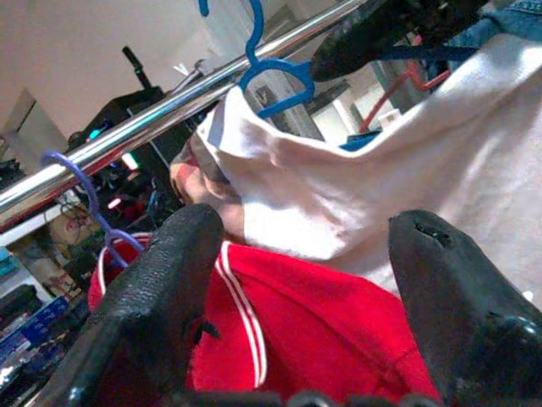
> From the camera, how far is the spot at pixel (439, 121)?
216 millimetres.
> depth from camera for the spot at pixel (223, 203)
272 millimetres.
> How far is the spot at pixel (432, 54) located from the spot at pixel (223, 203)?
178 millimetres.
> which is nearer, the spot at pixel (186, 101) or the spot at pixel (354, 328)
The spot at pixel (354, 328).
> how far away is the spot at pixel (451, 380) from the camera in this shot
68 millimetres.
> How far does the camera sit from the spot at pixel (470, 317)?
62 millimetres.
